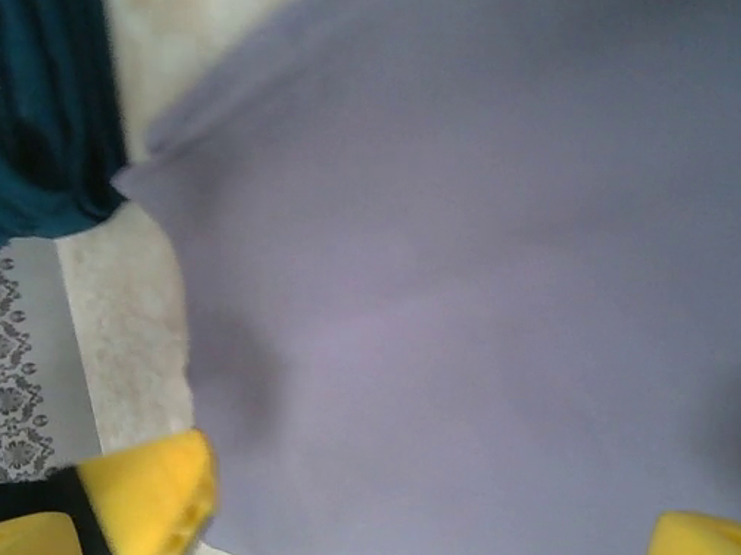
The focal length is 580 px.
### To crop this photo so the lavender-grey skirt at 508,302 stays in but the denim skirt at 8,111 is cut off, which side should I trim from, left or right?
left

### If the image's left-right axis were reversed, which side of the denim skirt at 8,111 would the lavender-grey skirt at 508,302 be on: right or left?
left

### Pushing a blind up over this picture from the bottom, which disappears first: the lavender-grey skirt at 508,302 or the denim skirt at 8,111?
the lavender-grey skirt

